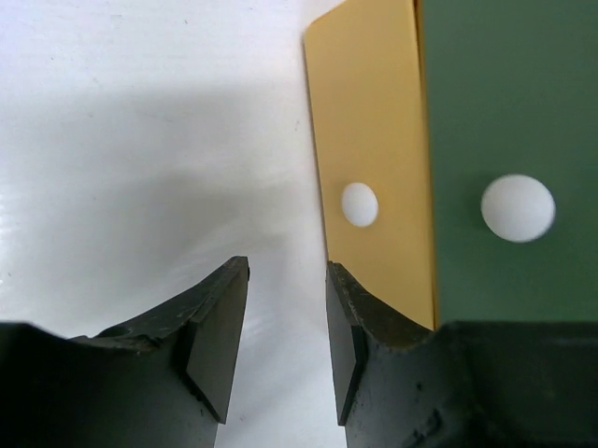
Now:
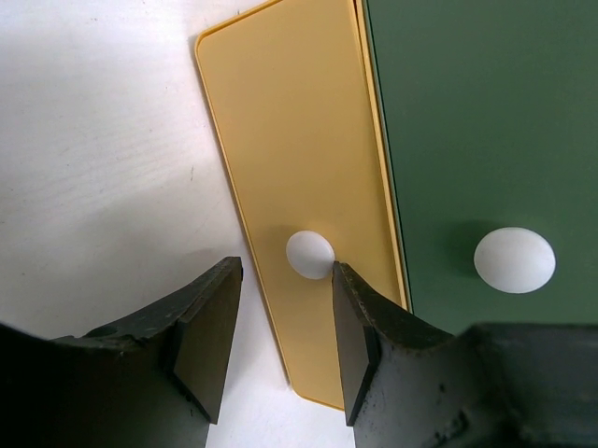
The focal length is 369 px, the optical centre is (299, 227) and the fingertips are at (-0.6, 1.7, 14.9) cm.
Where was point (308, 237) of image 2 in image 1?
[359, 189]
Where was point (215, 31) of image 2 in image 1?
[319, 19]
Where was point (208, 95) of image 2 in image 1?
[308, 69]
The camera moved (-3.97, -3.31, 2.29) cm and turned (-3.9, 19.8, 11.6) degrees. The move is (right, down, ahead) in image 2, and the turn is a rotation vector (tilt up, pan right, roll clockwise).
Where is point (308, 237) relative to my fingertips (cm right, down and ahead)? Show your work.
In image 1: (359, 189)
Lens distortion: small
Without the rotation = (359, 189) rotated by (3.9, -19.8, -11.6) degrees = (219, 165)
Parallax in x = 219 - 308 = -89 px
Pixels from centre = 219 - 299 = -80 px
Depth = (focal length × move right - pixels from centre × move ahead) / parallax = (369 × (-3.97) - (-80) × 2.29) / (-89) = (-1464.93 - (-183.2)) / (-89) = -1281.73 / (-89) = 14.4 cm
Right of the camera = (x - centre x) × depth / focal length = (308 - 299) × 14.4 / 369 = 0.4 cm
Down from the camera = (y - centre y) × depth / focal length = (237 - 227) × 14.4 / 369 = 0.4 cm
Offset = (right, down, depth) - fingertips = (0.4, 0.4, 14.4) - (-0.6, 1.7, 14.9) = (1.0, -1.3, -0.5) cm
Between the fingers? maybe
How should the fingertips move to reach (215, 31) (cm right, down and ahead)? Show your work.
In image 1: (319, 19)
Lens distortion: small
Without the rotation = (319, 19) rotated by (3.9, -19.8, -11.6) degrees = (136, -17)
Parallax in x = 136 - 215 = -79 px
Pixels from centre = 136 - 299 = -163 px
Depth = (focal length × move right - pixels from centre × move ahead) / parallax = (369 × (-3.97) - (-163) × 2.29) / (-79) = (-1464.93 - (-373.27)) / (-79) = -1091.66 / (-79) = 13.8 cm
Right of the camera = (x - centre x) × depth / focal length = (215 - 299) × 13.8 / 369 = -3.1 cm
Down from the camera = (y - centre y) × depth / focal length = (31 - 227) × 13.8 / 369 = -7.3 cm
Offset = (right, down, depth) - fingertips = (-3.1, -7.3, 13.8) - (-0.6, 1.7, 14.9) = (-2.5, -9.0, -1.1) cm
Between the fingers? no
